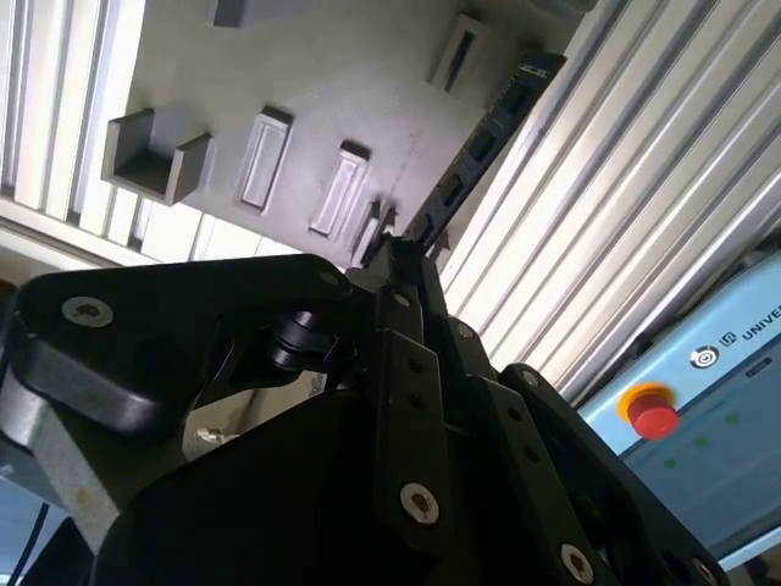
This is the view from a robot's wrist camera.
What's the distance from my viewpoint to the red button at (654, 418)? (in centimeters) 31.1 centimeters or so.
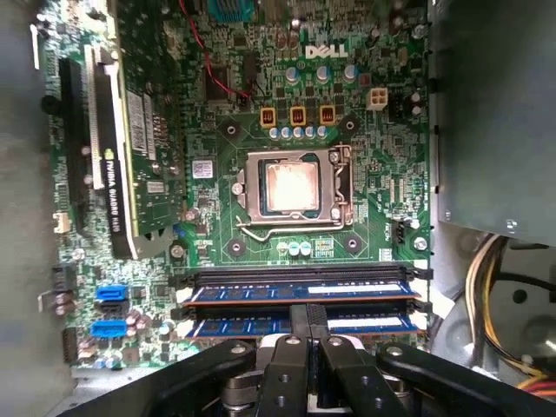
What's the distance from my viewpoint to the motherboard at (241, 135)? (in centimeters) 21.8 centimeters or so.
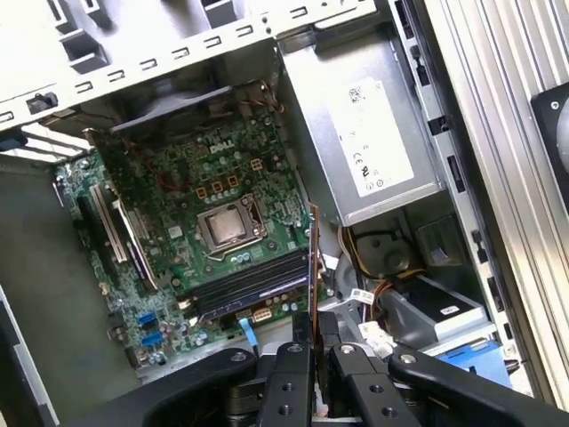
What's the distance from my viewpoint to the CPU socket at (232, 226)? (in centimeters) 38.7 centimeters or so.
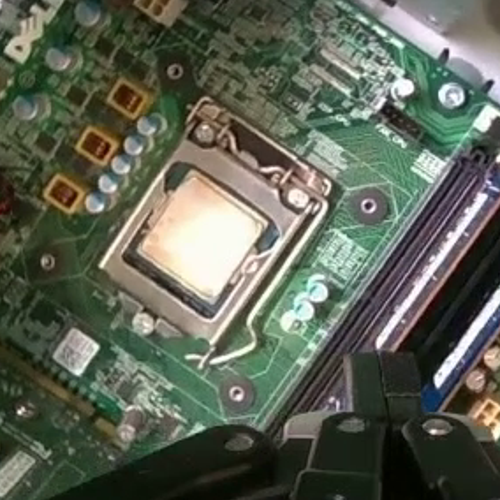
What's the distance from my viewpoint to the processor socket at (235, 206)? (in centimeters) 21.8 centimeters or so.
